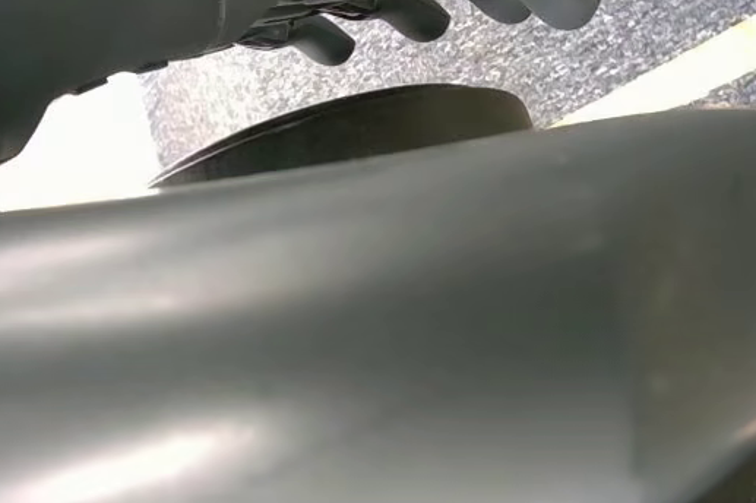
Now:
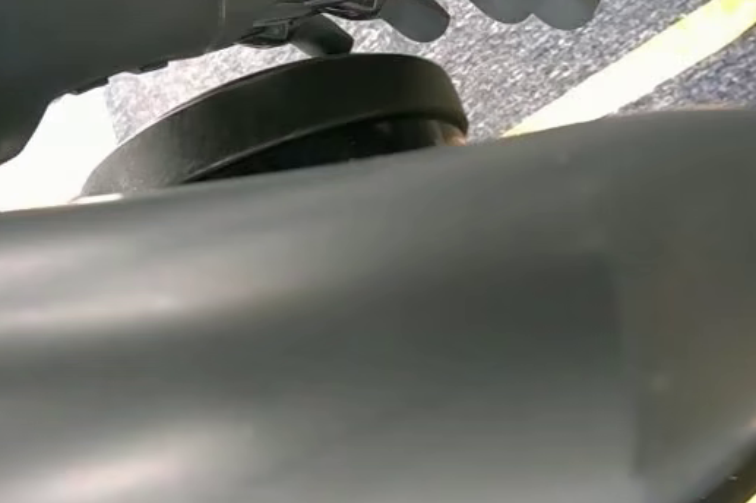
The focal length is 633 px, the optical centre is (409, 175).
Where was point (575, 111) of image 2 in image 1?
[615, 111]
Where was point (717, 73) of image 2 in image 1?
out of view
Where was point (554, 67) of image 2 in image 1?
[601, 64]
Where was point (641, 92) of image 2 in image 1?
[694, 96]
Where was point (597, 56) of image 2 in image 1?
[648, 54]
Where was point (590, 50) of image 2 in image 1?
[641, 48]
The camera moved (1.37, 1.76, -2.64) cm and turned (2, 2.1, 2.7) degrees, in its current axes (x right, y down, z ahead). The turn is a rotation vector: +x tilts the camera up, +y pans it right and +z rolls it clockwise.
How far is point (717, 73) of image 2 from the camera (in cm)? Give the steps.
Match in image 1: out of view, so can't triangulate
Depth by eye ~ 63.4 cm
